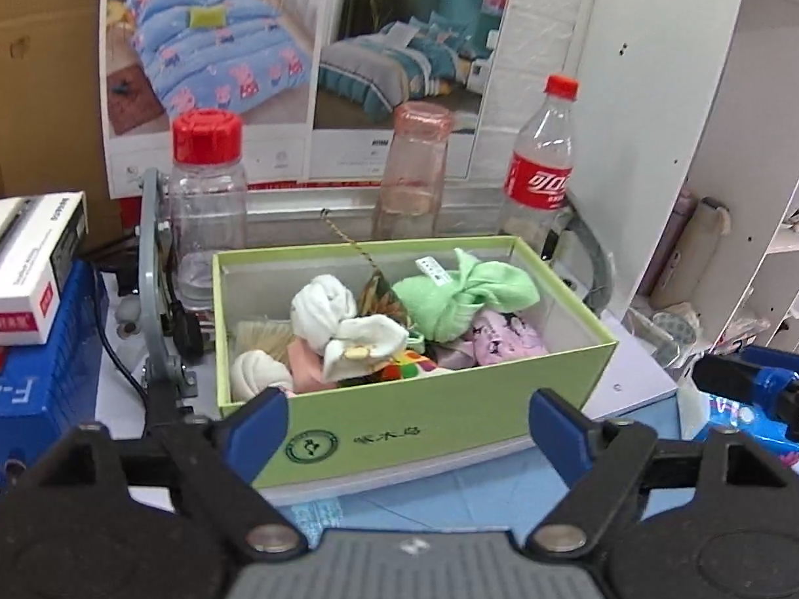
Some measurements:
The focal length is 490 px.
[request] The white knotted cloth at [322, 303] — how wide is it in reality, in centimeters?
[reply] 4.8 cm
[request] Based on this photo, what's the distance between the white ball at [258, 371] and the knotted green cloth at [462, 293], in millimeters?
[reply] 171 mm
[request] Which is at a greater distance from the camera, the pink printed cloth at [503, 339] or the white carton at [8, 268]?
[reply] The pink printed cloth
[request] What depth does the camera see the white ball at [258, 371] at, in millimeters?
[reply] 305 mm
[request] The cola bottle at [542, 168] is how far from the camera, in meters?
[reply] 0.443 m
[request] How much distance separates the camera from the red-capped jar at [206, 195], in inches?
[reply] 13.6 in
